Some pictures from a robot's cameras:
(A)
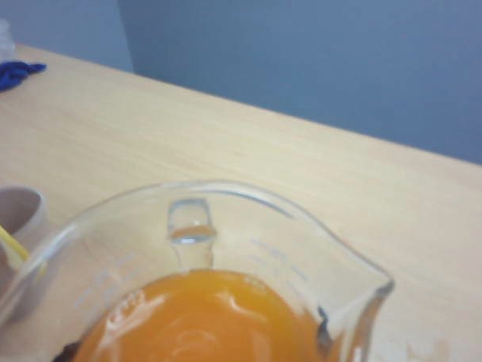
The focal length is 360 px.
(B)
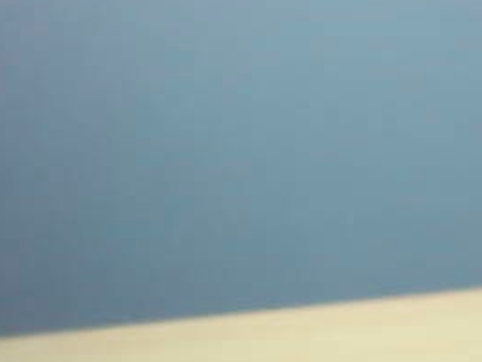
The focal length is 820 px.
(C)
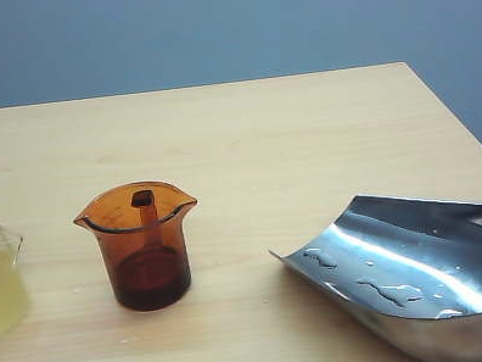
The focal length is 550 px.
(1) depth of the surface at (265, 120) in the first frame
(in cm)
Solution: 57.1 cm
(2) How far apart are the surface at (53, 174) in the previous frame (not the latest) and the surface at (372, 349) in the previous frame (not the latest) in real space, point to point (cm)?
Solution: 127.4 cm
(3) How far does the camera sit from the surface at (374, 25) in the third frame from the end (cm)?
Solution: 130.6 cm
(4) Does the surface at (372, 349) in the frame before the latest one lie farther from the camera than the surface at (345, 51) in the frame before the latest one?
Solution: no
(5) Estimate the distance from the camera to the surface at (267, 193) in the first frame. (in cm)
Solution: 43.5 cm
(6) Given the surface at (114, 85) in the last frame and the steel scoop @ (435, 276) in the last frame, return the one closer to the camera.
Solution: the steel scoop @ (435, 276) in the last frame
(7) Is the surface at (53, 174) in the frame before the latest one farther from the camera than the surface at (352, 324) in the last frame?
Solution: yes
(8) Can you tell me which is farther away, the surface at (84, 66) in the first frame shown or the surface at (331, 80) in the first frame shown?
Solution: the surface at (331, 80) in the first frame shown
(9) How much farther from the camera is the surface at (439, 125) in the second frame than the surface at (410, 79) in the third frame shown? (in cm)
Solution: 102.0 cm
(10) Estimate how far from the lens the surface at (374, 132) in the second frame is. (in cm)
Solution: 168.4 cm
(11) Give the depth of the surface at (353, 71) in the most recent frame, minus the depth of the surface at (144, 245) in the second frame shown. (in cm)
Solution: -117.7 cm
